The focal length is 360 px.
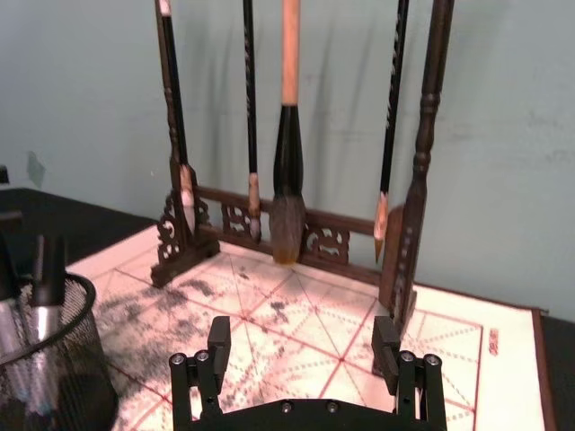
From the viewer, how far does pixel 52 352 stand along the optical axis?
0.183 meters

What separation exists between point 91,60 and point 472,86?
0.520 meters

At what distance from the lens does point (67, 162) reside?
2.096 feet

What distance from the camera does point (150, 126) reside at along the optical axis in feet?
1.696

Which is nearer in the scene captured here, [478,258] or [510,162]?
[510,162]

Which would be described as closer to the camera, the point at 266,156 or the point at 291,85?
the point at 291,85

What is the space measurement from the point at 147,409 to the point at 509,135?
37.0 centimetres

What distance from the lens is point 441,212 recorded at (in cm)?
36.2

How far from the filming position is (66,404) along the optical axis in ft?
0.651

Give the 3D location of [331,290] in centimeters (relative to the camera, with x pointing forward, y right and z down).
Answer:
(37.8, 5.0, 8.0)

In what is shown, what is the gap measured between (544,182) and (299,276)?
0.253 meters

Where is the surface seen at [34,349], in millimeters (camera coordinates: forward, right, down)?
(172, -123, 66)

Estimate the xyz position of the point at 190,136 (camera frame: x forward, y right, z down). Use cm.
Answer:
(48.9, -13.2, -10.9)

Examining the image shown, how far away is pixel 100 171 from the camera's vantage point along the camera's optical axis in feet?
1.980

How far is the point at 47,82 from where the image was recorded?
0.590 m

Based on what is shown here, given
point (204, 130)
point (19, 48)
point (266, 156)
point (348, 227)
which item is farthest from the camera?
point (19, 48)

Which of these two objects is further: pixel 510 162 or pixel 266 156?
pixel 266 156

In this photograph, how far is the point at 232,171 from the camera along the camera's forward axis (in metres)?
0.476

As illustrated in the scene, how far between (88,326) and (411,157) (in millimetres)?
314

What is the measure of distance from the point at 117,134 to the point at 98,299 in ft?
0.966

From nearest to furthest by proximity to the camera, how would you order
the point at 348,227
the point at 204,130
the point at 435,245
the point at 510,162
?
1. the point at 348,227
2. the point at 510,162
3. the point at 435,245
4. the point at 204,130

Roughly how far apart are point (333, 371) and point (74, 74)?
578mm

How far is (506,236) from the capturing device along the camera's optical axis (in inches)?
13.41
